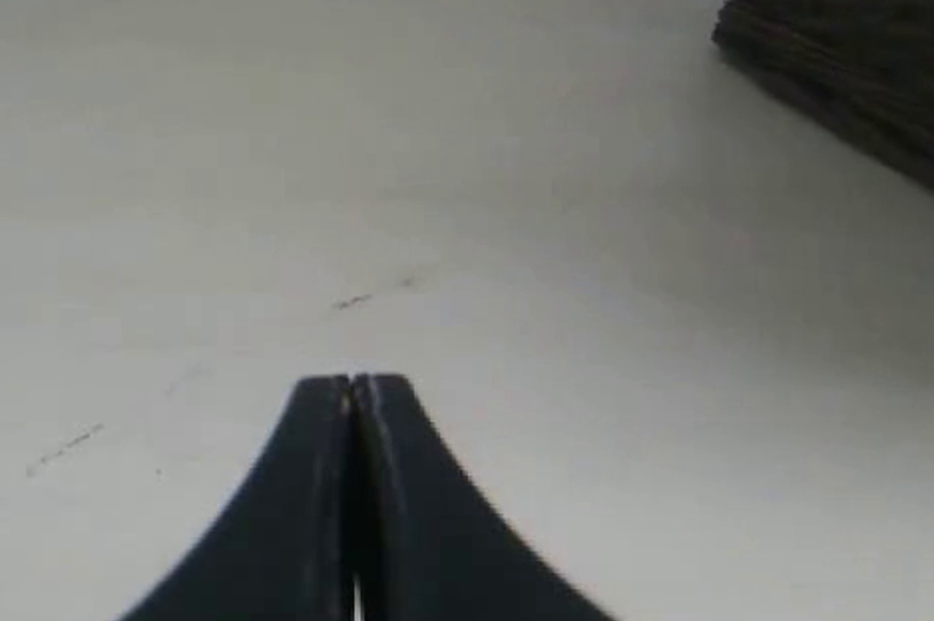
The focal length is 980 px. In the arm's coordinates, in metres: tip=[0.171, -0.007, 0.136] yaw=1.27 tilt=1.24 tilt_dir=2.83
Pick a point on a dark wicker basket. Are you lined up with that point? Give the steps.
Dark wicker basket: pixel (851, 12)
Where the gripper would land if it went straight down: below the image
Offset right in the image ≈ 0.237 m
Offset up in the image ≈ 0.329 m
Image right, in the arm's axes = (cos(yaw), sin(yaw)) = (cos(1.27), sin(1.27)) = (0.296, 0.955)
Image up, in the arm's axes = (-sin(yaw), cos(yaw)) = (-0.955, 0.296)
Move = offset right * image right + offset up * image up = 0.237 * (0.296, 0.955) + 0.329 * (-0.955, 0.296) = (-0.244, 0.324) m
Goal = tip + move = (0.171, -0.007) + (-0.244, 0.324) = (-0.073, 0.317) m
Distance to move = sqrt((-0.244)^2 + 0.324^2) = 0.406 m
Lined up (within 0.02 m)? 0.406 >= 0.02, so no
